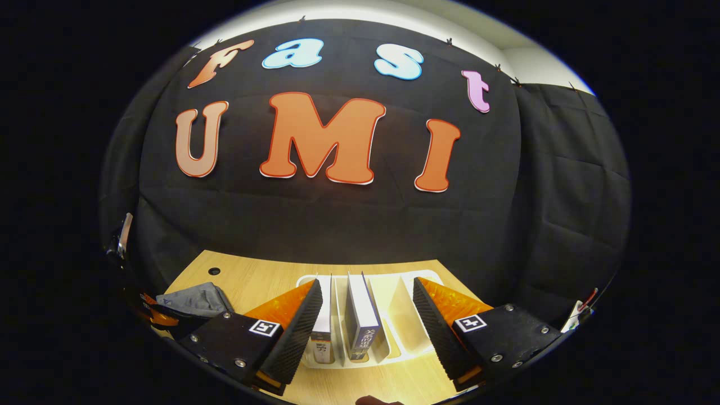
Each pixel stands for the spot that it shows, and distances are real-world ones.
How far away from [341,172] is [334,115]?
0.682 ft

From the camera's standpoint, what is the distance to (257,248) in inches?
24.60

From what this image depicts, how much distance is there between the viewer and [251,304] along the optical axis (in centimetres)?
39.3

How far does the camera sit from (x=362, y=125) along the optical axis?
19.68 inches

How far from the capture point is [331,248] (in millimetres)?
671

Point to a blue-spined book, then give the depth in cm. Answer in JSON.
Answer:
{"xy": [363, 315], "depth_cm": 21.6}

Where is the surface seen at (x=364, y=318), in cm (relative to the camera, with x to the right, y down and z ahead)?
(0.6, 17.8, 20.9)

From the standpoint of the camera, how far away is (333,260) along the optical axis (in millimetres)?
691

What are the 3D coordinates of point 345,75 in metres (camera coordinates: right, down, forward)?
(-0.049, -0.484, 0.430)

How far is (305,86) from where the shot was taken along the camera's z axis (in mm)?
425

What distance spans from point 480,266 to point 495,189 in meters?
0.553

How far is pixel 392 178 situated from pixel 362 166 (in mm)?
113

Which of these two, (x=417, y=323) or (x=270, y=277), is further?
(x=270, y=277)

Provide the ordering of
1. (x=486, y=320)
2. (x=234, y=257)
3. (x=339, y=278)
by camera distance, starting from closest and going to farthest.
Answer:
1. (x=486, y=320)
2. (x=339, y=278)
3. (x=234, y=257)

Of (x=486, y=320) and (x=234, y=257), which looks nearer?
(x=486, y=320)

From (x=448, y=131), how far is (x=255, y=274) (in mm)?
938

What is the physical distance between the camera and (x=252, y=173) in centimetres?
50.3

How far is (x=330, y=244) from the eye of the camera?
0.662 m
